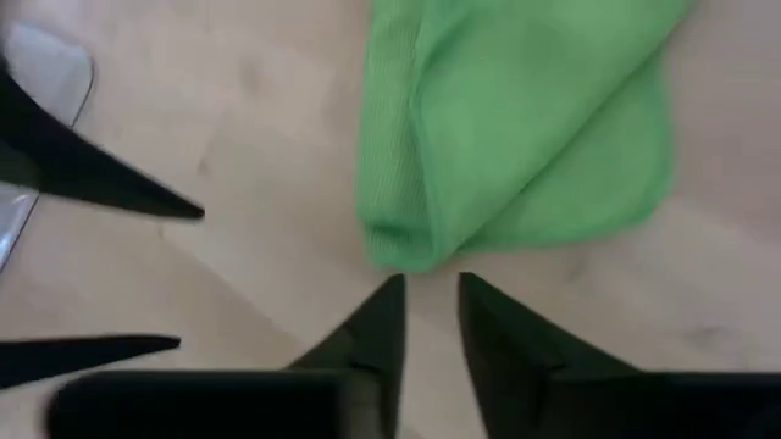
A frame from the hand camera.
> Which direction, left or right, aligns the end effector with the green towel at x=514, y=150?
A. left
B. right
B
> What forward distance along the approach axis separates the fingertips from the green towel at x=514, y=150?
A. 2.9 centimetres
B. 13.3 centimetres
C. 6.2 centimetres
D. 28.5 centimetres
C
